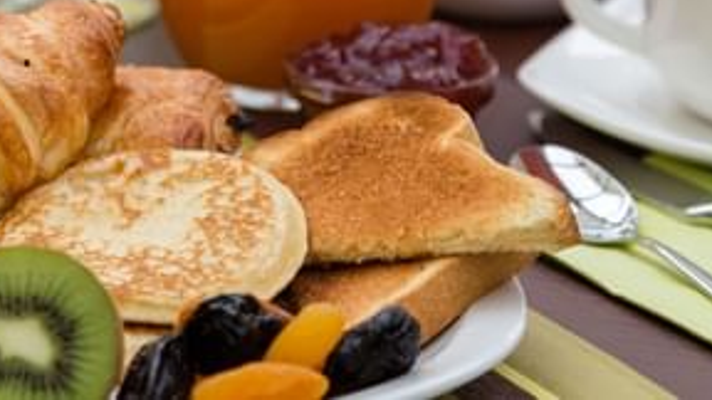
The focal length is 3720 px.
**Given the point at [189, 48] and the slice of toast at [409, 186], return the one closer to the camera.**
The slice of toast at [409, 186].

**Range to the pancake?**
Approximately 113.7 centimeters.

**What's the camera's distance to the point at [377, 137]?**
Approximately 119.4 centimeters.

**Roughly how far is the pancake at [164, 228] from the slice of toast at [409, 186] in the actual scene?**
Approximately 8.2 centimeters.

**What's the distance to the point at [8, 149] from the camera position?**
Approximately 117.1 centimeters.

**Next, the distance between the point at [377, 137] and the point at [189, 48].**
Approximately 18.7 centimeters.

